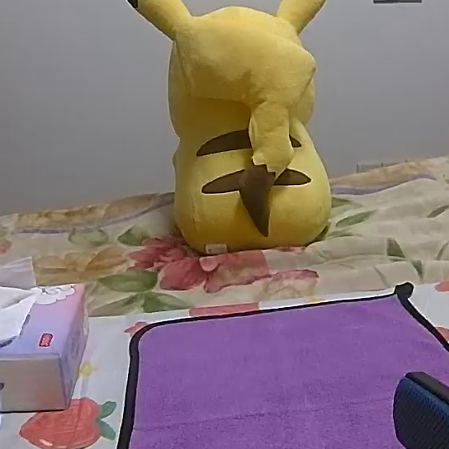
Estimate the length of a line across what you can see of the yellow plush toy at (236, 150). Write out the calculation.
Actual size ≈ 35.2 cm
Edge pixels: (228, 7), (242, 249)
Apparent size = √((242 - 228)² + (249 - 7)²) = 242 px
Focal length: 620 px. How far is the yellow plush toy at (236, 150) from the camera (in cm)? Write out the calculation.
Depth = focal length · actual size / apparent size = 620 · 35.2 / 242 = 90.2 cm
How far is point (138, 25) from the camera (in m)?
1.764
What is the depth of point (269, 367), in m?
0.537
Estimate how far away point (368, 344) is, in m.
0.556
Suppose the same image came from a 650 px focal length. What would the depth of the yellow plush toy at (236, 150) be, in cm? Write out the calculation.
Depth = focal length · actual size / apparent size = 650 · 35.2 / 242 = 94.5 cm
